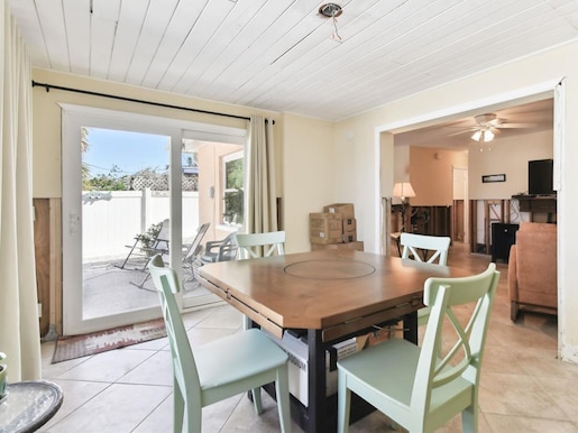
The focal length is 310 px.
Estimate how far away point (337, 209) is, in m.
4.17
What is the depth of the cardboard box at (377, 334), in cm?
204.2
